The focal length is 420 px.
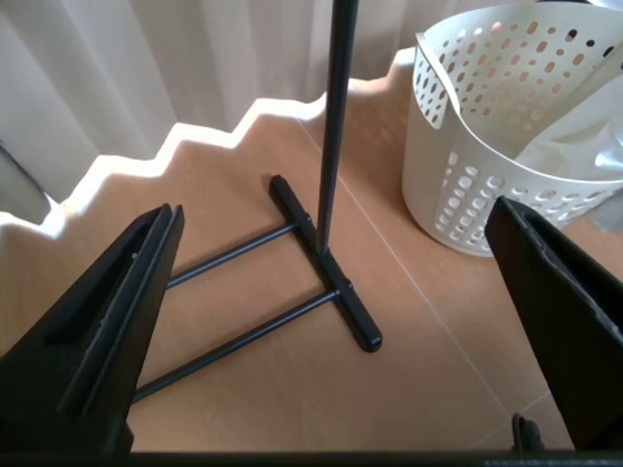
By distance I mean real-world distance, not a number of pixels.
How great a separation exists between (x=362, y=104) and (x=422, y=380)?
667 mm

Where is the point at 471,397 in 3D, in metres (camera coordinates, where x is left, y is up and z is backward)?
(-0.277, -0.285, -0.742)

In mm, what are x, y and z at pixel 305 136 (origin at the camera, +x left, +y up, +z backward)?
(15, 231, -1014)

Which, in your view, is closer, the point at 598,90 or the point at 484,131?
the point at 598,90

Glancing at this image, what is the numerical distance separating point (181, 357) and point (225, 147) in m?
0.48

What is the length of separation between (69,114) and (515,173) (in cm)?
76.9

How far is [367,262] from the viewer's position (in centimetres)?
86.0

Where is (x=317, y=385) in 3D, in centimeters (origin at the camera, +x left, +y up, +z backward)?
(-0.9, -26.6, -74.5)

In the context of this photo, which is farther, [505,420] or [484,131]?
[484,131]

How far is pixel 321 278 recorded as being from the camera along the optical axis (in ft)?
2.75

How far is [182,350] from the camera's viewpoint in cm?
76.7

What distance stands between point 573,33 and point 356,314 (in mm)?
645

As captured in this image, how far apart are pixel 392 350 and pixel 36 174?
2.404 feet

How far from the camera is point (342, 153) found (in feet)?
3.26

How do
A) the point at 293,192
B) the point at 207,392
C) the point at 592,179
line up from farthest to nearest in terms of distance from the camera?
1. the point at 293,192
2. the point at 207,392
3. the point at 592,179

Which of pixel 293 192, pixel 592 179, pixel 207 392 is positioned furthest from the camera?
pixel 293 192

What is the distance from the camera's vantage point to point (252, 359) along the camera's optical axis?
2.503 ft

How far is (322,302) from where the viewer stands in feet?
2.63

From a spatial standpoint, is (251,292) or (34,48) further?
(251,292)

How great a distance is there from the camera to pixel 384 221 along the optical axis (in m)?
0.91

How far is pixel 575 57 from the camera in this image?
2.604 feet

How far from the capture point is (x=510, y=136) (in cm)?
94.8

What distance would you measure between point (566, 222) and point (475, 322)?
0.24 metres
